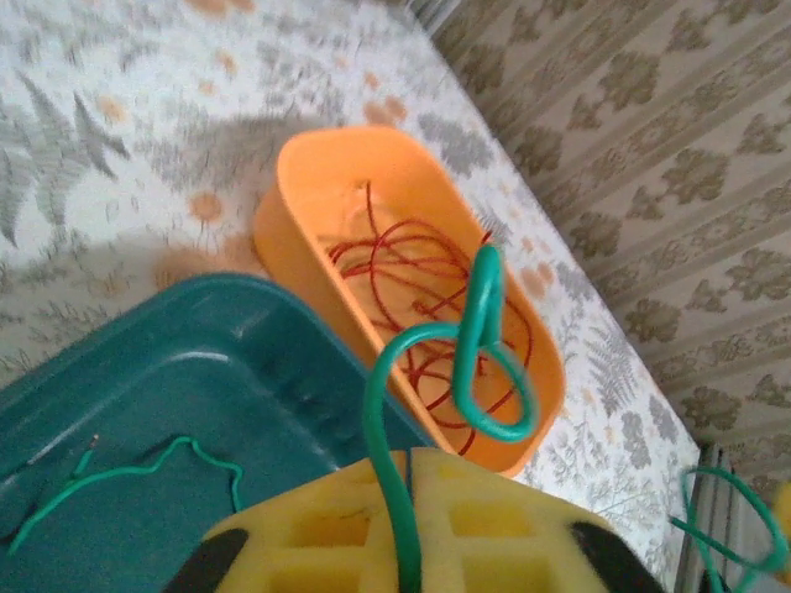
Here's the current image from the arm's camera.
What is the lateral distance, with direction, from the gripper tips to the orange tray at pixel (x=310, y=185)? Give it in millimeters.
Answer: 65 mm to the left
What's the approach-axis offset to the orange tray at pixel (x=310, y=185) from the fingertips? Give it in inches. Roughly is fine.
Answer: 11 in
